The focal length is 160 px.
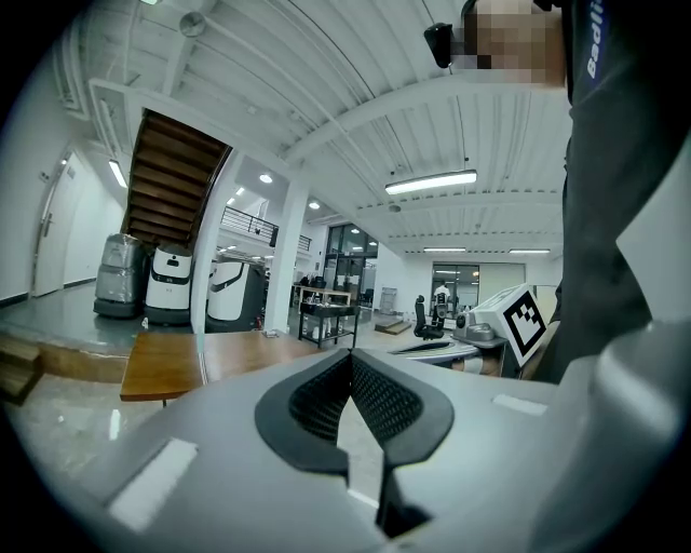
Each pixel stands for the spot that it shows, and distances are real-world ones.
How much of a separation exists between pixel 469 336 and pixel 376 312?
18.761 feet

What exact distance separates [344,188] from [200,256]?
2441mm

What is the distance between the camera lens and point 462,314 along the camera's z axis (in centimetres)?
18.1

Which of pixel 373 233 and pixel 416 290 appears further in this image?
pixel 416 290

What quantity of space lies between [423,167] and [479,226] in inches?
92.74

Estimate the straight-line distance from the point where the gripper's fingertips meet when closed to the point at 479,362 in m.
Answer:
0.124

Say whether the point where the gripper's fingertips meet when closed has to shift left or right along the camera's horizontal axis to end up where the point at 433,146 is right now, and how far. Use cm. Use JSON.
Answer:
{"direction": "right", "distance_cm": 98.9}

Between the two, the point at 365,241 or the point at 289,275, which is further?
the point at 365,241

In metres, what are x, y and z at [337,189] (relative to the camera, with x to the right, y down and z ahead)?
(-0.182, -1.466, 2.758)

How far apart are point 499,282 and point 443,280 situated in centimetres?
188.2

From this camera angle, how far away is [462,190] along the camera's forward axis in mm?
2114

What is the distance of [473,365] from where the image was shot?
0.120 m

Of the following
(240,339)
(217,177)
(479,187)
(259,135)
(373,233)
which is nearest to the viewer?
(240,339)

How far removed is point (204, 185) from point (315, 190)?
172.9 centimetres

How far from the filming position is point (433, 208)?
251.6 cm

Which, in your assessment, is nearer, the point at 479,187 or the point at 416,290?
the point at 479,187

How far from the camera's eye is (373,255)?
5.511 metres

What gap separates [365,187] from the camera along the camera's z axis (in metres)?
2.609

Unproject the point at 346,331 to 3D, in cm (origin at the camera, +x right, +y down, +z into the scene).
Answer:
(-2.6, 111.5, 287.9)

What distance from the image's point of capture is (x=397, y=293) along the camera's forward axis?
5378 millimetres

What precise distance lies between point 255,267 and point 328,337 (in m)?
1.539

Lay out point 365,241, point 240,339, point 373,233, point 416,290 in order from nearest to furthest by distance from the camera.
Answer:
point 240,339, point 373,233, point 416,290, point 365,241

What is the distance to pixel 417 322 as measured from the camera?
3.232 metres

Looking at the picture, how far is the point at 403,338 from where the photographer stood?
3.900 meters

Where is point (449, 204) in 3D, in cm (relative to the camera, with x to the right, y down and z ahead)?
(168.3, -108.6, 231.6)

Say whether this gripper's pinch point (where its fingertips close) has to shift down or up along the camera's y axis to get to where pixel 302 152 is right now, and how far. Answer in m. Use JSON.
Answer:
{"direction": "up", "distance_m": 1.489}

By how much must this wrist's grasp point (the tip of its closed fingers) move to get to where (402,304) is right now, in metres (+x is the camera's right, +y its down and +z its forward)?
(1.843, 1.085, 5.175)
